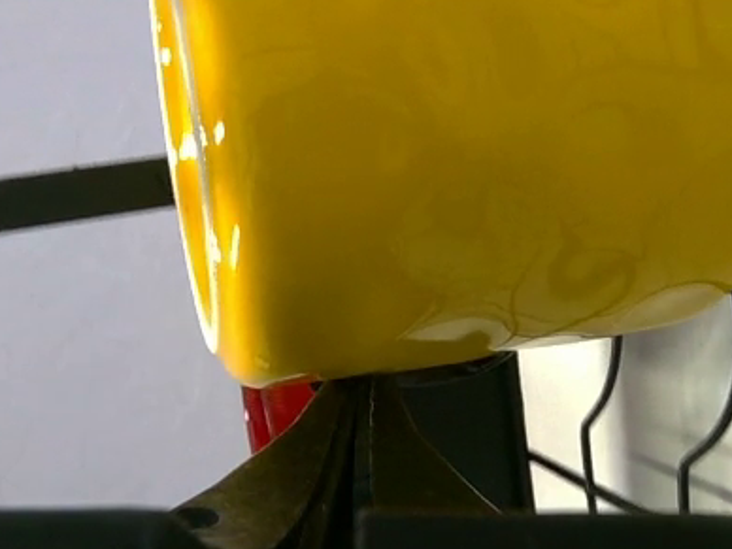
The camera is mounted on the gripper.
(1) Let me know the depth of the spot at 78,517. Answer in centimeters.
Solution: roughly 3 cm
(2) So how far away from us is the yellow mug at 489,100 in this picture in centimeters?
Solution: roughly 9 cm
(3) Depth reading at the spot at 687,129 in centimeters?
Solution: roughly 10 cm
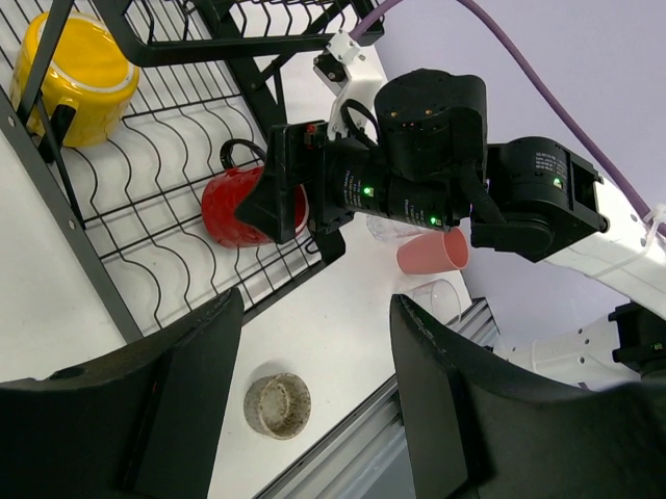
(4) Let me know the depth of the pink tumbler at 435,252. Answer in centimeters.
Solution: roughly 66 cm
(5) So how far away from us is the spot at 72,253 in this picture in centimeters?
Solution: roughly 39 cm
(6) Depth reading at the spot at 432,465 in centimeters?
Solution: roughly 9 cm
